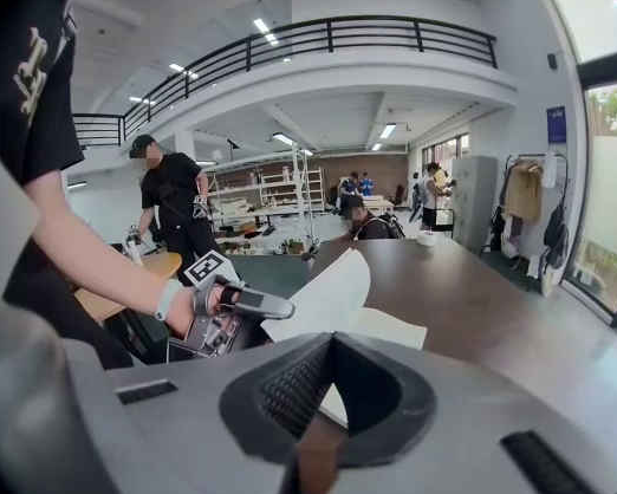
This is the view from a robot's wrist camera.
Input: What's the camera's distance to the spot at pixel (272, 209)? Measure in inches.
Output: 116.7 in.
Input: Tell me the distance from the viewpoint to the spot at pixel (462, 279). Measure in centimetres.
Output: 51.5 cm.
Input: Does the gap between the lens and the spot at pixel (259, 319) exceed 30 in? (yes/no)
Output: No.
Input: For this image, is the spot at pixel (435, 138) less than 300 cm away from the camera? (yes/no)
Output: No.
